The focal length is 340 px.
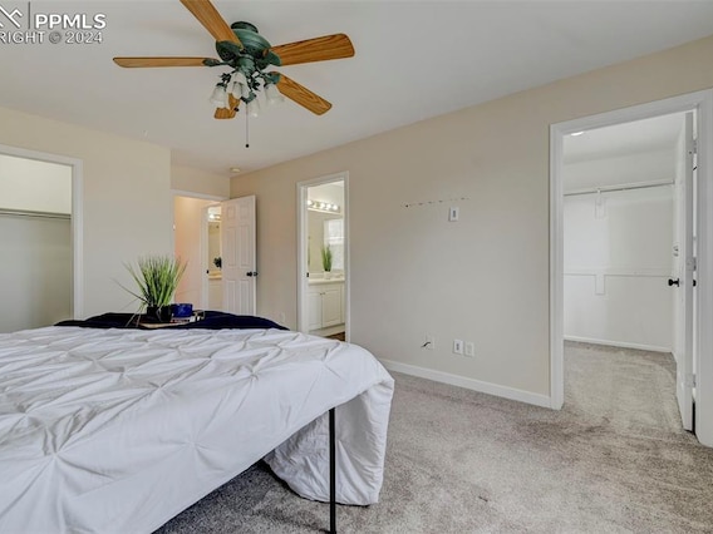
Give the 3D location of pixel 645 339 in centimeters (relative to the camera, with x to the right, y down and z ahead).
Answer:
(357, 89, 425)

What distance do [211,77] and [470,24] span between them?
5.85ft

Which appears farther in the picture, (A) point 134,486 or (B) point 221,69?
(B) point 221,69

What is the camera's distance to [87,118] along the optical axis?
122 inches

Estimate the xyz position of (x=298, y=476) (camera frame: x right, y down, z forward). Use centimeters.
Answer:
(-28, 102, 164)

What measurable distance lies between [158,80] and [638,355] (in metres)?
5.55

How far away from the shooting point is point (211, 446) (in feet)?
2.96

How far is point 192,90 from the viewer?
8.67 feet

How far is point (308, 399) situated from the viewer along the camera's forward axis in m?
1.17

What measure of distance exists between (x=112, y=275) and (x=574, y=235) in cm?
579

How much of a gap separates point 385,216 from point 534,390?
2.05 meters

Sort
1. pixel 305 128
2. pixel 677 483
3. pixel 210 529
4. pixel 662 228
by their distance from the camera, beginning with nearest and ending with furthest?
pixel 210 529 < pixel 677 483 < pixel 305 128 < pixel 662 228

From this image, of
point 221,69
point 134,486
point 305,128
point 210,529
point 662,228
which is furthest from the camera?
point 662,228

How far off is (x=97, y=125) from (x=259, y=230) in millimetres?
2144

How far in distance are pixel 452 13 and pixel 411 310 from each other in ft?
7.83

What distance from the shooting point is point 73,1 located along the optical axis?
1.73 metres

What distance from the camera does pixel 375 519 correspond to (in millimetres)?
1472

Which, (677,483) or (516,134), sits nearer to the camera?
(677,483)

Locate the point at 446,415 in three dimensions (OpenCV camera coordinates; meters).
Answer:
(0.66, 1.09, 2.49)

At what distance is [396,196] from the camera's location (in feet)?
11.4

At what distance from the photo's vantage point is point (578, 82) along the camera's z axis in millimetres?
2509

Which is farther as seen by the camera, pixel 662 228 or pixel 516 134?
pixel 662 228

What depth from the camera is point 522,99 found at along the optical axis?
273 cm
